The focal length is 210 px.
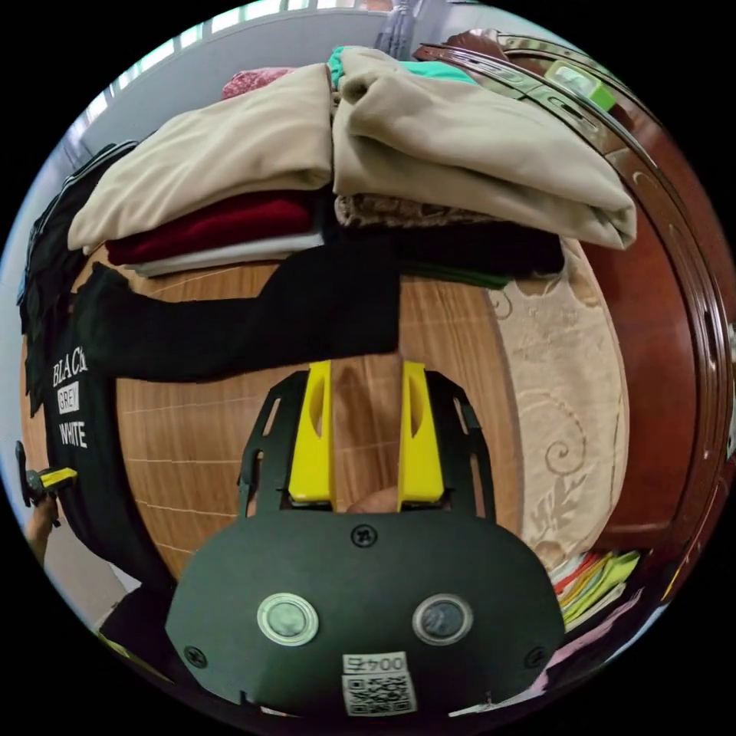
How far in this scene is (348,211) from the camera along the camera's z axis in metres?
0.195

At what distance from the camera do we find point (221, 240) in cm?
25.1

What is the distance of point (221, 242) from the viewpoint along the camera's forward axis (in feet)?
0.837

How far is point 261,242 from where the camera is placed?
28.1cm

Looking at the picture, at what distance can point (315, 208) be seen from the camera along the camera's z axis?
0.249 metres
